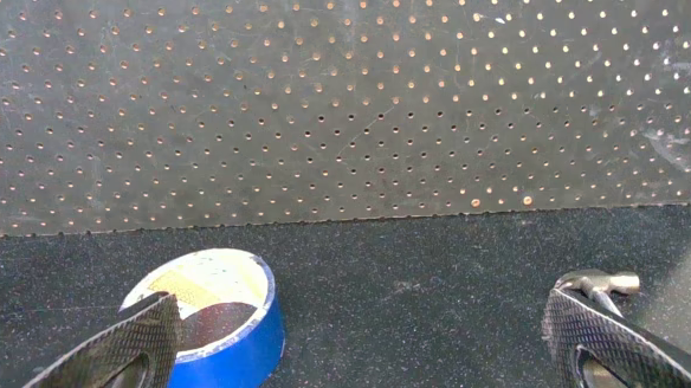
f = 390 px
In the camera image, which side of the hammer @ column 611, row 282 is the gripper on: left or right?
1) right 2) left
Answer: 2
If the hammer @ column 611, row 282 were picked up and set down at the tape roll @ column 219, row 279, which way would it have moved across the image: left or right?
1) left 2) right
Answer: 1
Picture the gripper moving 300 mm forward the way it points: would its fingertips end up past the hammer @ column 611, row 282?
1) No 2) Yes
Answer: 2
